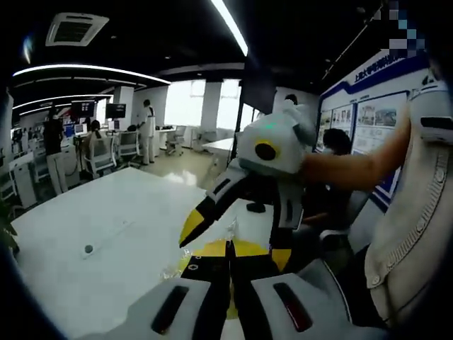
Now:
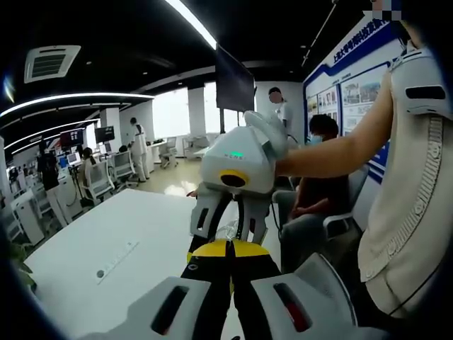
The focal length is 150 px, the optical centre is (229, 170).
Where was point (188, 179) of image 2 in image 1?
[191, 170]
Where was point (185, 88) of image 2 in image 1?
[203, 80]
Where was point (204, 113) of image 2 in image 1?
[218, 108]
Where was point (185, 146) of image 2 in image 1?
[193, 138]
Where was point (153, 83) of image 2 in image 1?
[173, 69]
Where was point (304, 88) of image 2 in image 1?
[320, 102]
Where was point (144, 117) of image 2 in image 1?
[157, 101]
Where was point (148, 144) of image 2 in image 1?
[157, 128]
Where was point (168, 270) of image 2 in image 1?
[161, 255]
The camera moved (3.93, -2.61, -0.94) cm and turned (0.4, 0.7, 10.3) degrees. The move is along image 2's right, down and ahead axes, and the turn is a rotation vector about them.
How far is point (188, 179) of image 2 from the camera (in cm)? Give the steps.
Same point in image 1: (191, 170)
Lens distortion: small
Corrected for the turn = (191, 170) rotated by (-0.4, -0.7, -10.3) degrees = (190, 178)
Disparity in x = 190 − 188 = 2 px, too small to triangulate
Depth ≈ 337.5 cm
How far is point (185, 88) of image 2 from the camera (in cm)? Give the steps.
Same point in image 1: (203, 80)
Lens distortion: too large to triangulate
Depth ≈ 469.4 cm
